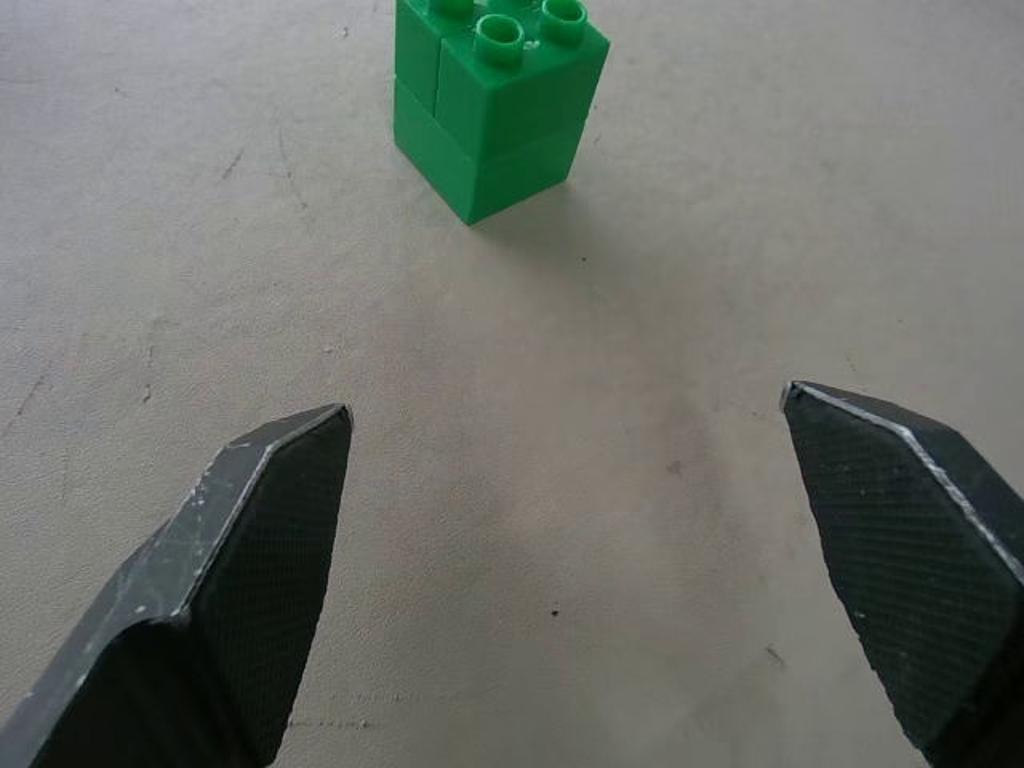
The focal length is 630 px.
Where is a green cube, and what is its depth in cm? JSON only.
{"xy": [498, 101], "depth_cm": 13.0}
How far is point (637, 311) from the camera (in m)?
0.160
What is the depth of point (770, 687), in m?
0.121
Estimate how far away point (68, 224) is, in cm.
14.1
